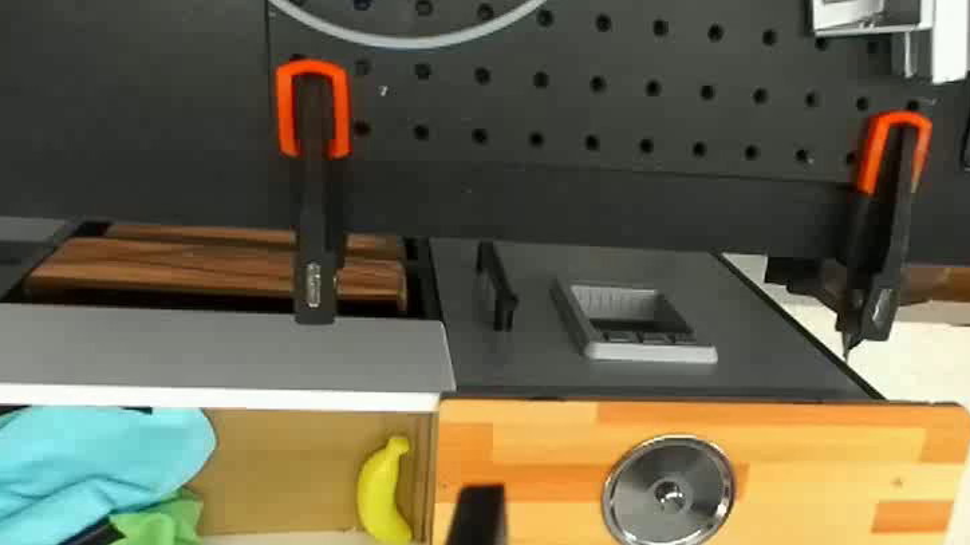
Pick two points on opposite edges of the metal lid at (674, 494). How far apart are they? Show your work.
True size ≈ 9.7 cm
Edges: (603, 494), (733, 494)
Size in pixels = 733 − 603 = 130 px
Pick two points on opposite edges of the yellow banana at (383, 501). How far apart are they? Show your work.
True size ≈ 8.0 cm
Edges: (382, 448), (385, 544)
Size in pixels = √((385 − 382)² + (544 − 448)²) = 96 px
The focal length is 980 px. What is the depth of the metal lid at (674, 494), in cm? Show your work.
Depth = focal length × true size / size in pixels = 980 × 9.7 / 130 = 73.1 cm
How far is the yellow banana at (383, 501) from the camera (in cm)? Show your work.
Depth = focal length × true size / size in pixels = 980 × 8.0 / 96 = 81.7 cm
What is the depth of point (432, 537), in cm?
73.2
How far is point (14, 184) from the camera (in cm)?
41.8
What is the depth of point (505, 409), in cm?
65.9
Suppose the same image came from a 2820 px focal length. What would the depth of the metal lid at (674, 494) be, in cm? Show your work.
Depth = focal length × true size / size in pixels = 2820 × 9.7 / 130 = 210.4 cm
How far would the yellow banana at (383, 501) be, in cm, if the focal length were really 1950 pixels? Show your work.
Depth = focal length × true size / size in pixels = 1950 × 8.0 / 96 = 162.5 cm
